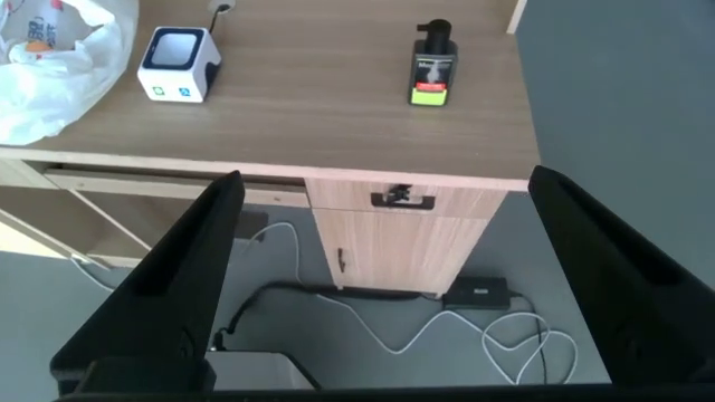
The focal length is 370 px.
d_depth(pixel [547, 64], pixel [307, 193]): 1.07 m
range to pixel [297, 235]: 1.26 m
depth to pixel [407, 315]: 1.13 m
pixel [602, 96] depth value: 1.60 m
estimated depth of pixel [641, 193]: 1.35 m
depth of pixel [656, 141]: 1.48 m
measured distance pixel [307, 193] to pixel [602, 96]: 1.58 m
